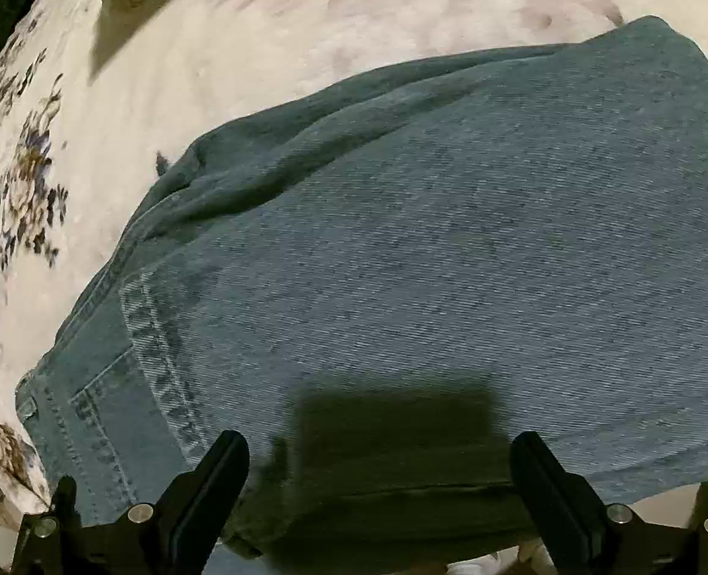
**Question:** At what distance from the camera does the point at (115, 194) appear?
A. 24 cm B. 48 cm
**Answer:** A. 24 cm

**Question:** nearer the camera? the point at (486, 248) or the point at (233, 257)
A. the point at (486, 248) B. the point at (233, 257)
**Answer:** A. the point at (486, 248)

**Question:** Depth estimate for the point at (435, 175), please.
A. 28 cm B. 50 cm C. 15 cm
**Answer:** C. 15 cm

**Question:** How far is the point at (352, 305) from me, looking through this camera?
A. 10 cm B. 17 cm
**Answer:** B. 17 cm

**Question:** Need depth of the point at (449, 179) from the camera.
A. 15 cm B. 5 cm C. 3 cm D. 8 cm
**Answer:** A. 15 cm

